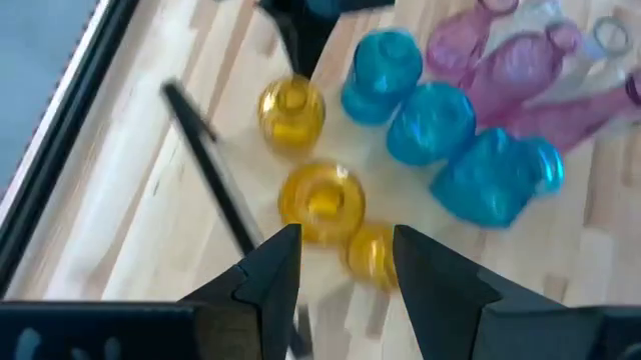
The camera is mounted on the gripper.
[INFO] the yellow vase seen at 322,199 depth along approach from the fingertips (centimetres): 14.0
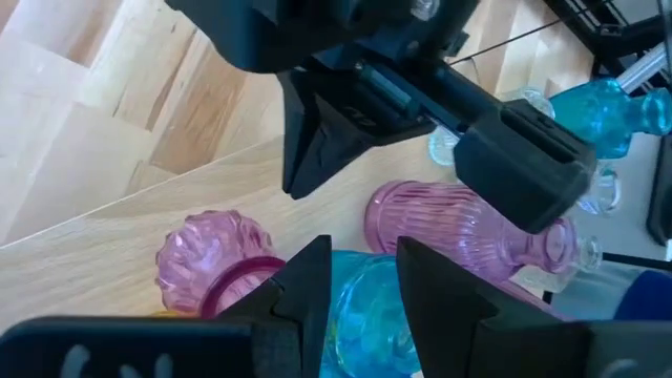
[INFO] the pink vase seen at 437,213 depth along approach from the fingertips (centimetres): 9.4
